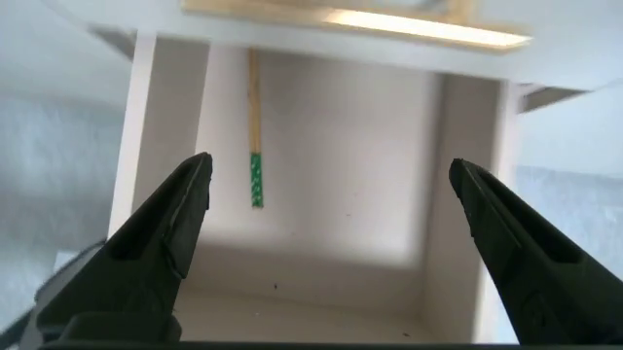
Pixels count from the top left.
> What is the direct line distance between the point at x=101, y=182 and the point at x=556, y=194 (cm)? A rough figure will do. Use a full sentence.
In the real scene, the point at x=101, y=182 and the point at x=556, y=194 are separated by 120 cm, point to point.
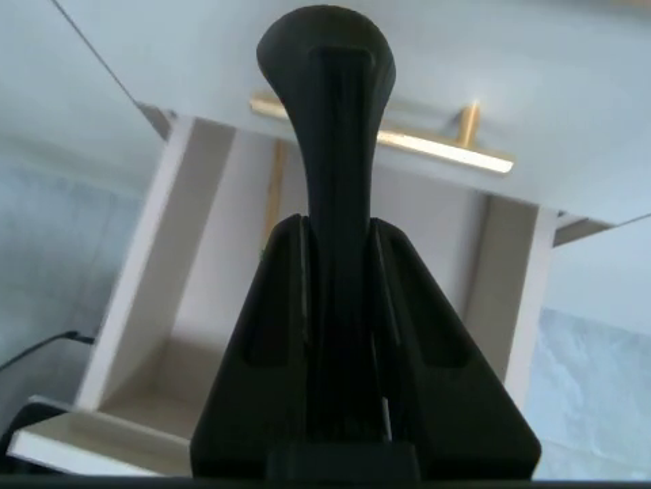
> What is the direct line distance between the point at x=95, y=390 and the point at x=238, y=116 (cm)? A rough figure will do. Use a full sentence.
In the real scene, the point at x=95, y=390 and the point at x=238, y=116 are separated by 26 cm, point to point.
